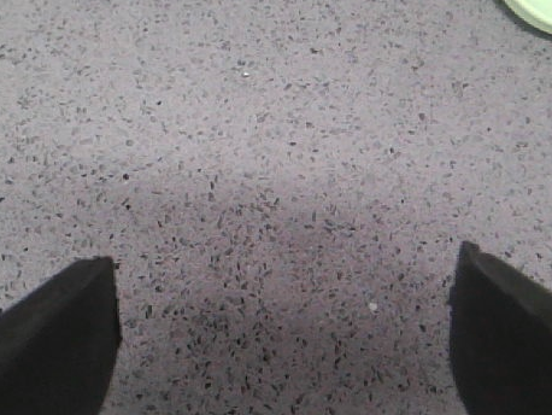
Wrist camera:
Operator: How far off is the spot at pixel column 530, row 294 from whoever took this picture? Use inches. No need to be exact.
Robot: 4in or so.
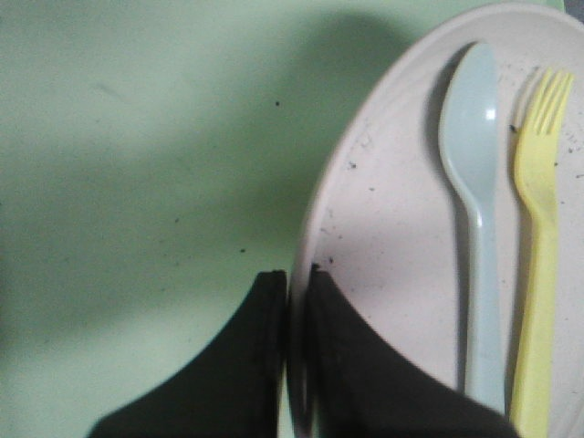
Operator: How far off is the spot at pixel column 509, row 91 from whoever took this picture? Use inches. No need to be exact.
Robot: 7in or so.
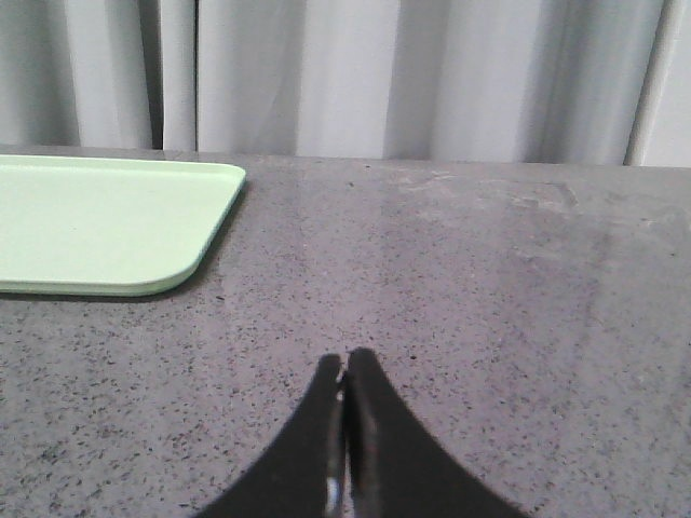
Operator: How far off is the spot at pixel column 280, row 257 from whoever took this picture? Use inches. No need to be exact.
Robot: 15in or so.
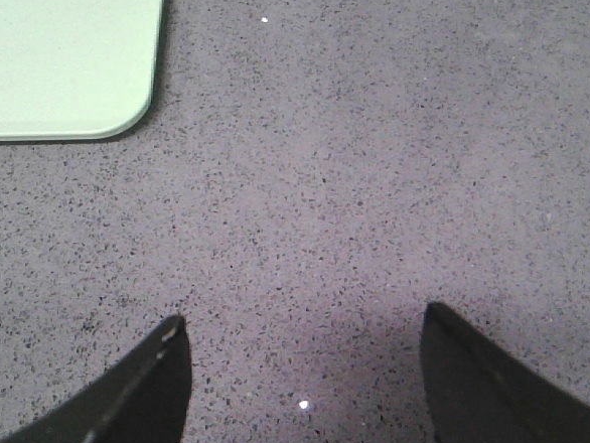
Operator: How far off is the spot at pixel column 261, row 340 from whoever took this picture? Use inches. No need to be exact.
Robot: 11in or so.
